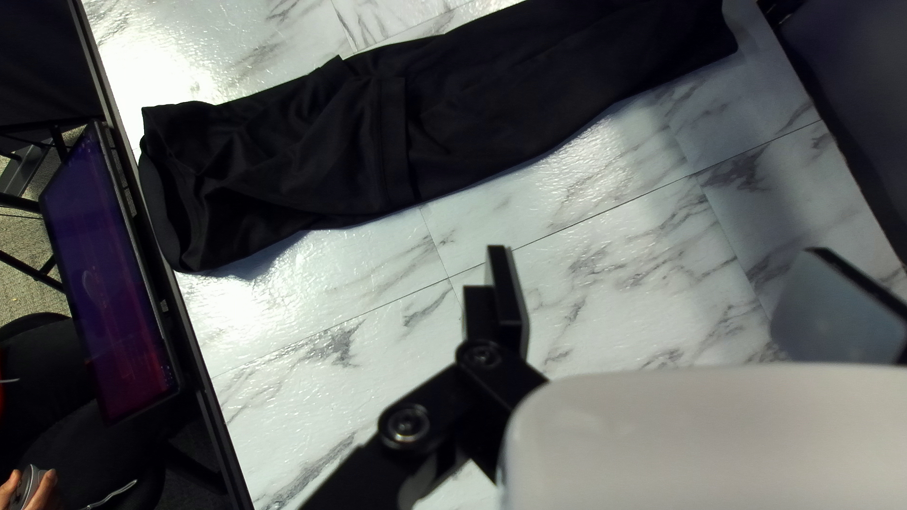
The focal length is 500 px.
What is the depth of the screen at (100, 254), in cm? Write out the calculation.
Physical size ≈ 35.8 cm
Endpoints: (70, 150), (146, 408)
Apparent size = √((146 - 70)² + (408 - 150)²) = 269 px
Distance from the camera = focal length × physical size / apparent size = 500 × 35.8 / 269 = 66.5 cm
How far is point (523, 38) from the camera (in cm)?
59.8
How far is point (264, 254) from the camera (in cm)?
60.0
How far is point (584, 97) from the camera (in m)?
0.577
